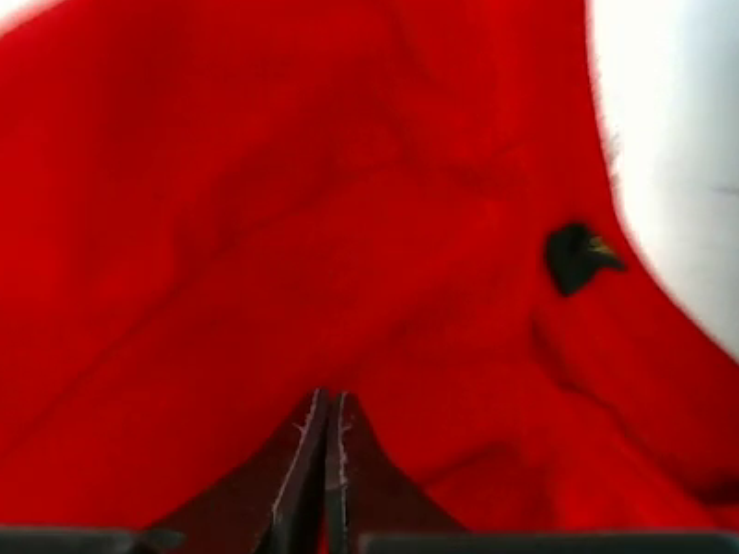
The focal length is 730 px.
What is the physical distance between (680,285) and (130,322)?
130mm

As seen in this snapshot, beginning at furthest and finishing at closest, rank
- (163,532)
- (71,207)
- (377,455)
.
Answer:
1. (71,207)
2. (377,455)
3. (163,532)

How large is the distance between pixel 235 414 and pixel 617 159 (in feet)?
0.346

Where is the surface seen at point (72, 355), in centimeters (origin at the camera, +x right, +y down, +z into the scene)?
(-6.6, 1.8, 16.0)

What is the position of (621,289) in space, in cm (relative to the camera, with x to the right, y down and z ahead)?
(5.9, 0.3, 17.0)

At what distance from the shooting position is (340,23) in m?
0.158

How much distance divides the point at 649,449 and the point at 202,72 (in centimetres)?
13.4

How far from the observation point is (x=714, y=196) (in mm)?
172

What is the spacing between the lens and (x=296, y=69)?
159 millimetres

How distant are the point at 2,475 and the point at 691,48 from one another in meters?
0.183

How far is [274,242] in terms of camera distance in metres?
0.162

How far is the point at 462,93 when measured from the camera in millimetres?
160

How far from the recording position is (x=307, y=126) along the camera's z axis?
0.527ft

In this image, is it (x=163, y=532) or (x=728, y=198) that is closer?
(x=163, y=532)

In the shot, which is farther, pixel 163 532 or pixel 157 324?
pixel 157 324

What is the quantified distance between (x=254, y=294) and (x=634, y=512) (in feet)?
0.338

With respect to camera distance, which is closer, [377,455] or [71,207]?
[377,455]

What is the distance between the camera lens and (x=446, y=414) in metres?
0.162

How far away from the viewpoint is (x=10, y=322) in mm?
156

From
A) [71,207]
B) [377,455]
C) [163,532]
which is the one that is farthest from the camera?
[71,207]

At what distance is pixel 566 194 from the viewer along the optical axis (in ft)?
0.543

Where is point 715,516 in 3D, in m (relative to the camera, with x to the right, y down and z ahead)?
(0.083, 0.057, 0.169)
